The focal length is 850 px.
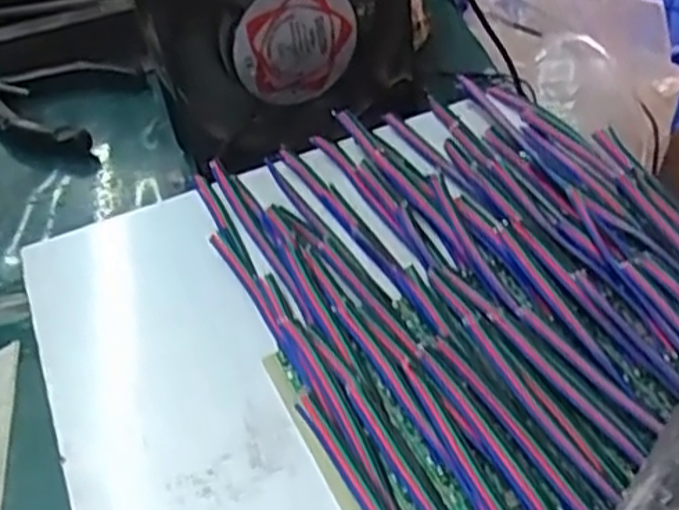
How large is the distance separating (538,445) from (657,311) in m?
0.067

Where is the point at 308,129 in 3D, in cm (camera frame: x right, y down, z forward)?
(-1.6, -6.3, 42.9)

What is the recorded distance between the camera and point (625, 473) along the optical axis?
245 mm

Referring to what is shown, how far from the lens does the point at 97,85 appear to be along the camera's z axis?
49.1cm

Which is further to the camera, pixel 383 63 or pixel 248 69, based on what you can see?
pixel 383 63

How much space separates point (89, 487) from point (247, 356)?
6.5 centimetres

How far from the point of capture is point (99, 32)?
0.500 metres

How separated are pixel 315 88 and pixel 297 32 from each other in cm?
3.2

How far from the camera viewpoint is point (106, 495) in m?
0.258

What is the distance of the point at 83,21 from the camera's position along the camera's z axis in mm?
504

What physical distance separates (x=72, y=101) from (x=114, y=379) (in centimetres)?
24.7

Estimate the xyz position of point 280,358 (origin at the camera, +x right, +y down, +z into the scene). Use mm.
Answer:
(-20, 35, 288)

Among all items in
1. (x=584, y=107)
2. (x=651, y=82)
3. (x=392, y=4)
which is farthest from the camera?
(x=651, y=82)

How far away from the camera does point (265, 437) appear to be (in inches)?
10.47

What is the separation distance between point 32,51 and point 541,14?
49.9cm

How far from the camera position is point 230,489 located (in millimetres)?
255

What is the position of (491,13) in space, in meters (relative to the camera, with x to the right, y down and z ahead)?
(0.138, -0.220, 0.773)

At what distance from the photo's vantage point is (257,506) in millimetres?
250

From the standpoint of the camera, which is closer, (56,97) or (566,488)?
(566,488)

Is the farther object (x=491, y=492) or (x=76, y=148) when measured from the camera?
(x=76, y=148)

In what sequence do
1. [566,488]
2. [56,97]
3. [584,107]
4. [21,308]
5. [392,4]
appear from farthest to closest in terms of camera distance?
[584,107] → [56,97] → [392,4] → [21,308] → [566,488]

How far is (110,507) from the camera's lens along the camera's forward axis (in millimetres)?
255

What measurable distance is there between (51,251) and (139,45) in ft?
0.643
